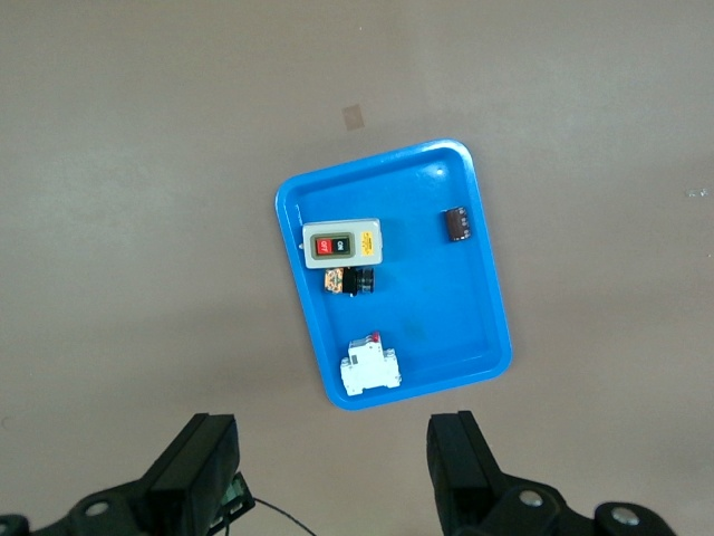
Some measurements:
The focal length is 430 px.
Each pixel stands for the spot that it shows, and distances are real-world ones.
(1) What is the distance between pixel (308, 306) and pixel (312, 188), measured point to point? No need to be exact.
Solution: 16 cm
(2) What distance is pixel (320, 243) from the camera at? No need to be exact.
Solution: 55 cm
(3) Report the depth value at pixel (259, 242). No need to be exact.
Solution: 60 cm
(4) Pixel (503, 287) is how far from the camera? No need to be exact.
Solution: 61 cm
(5) the depth at pixel (278, 200)? No need to be exact.
Solution: 56 cm
(6) Judge whether pixel (312, 188) lies more than 40 cm away from the camera. (yes/no)
Solution: Yes
(7) What's the z-distance of pixel (308, 306) from the camera? No need to be exact.
Solution: 58 cm
